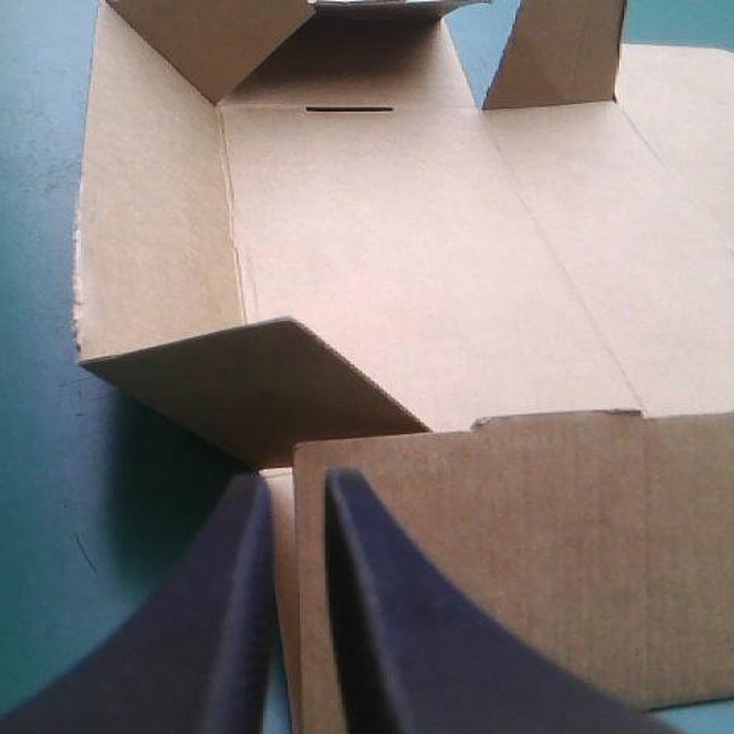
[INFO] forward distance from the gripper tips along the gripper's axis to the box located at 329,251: 30cm
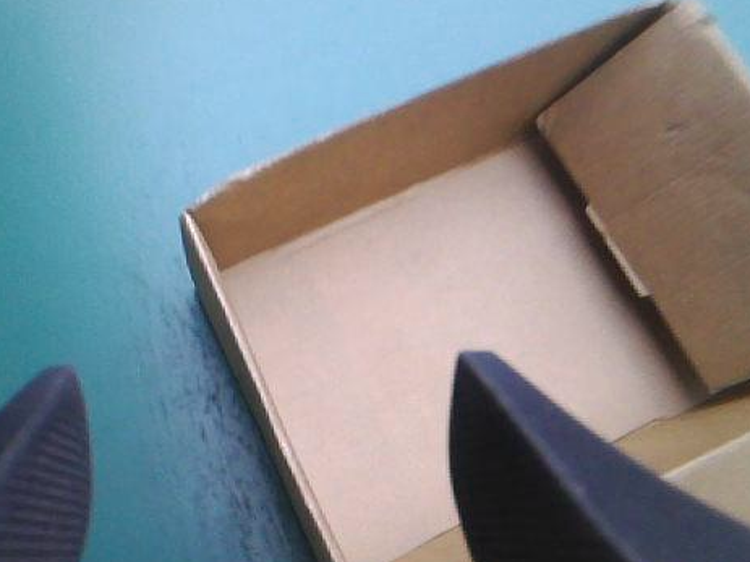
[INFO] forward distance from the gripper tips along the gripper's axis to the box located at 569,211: 36cm
